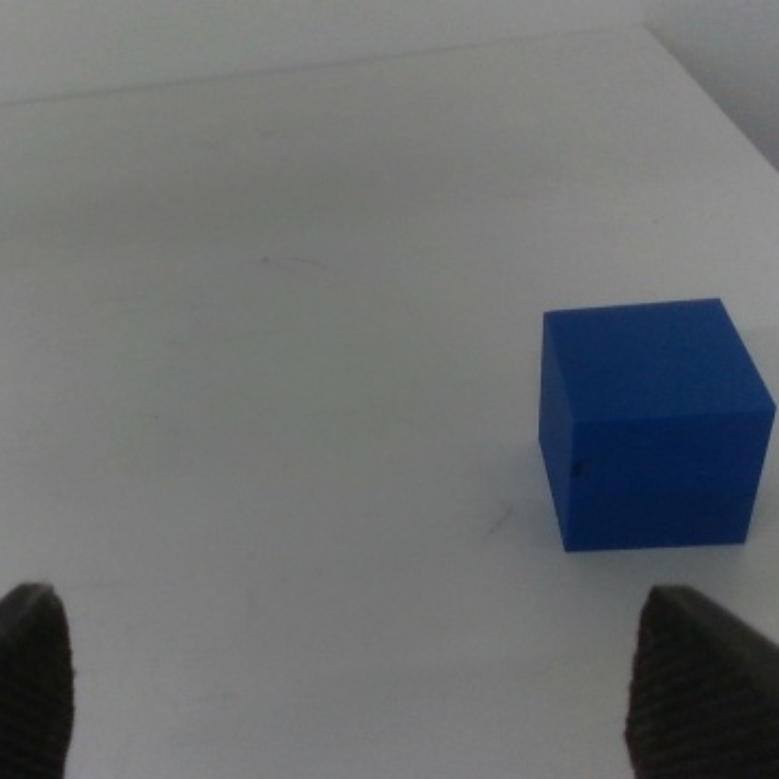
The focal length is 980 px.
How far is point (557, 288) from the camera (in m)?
0.39
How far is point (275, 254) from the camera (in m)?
0.44
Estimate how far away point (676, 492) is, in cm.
27.0
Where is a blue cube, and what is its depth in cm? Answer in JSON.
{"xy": [654, 423], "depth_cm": 25.5}
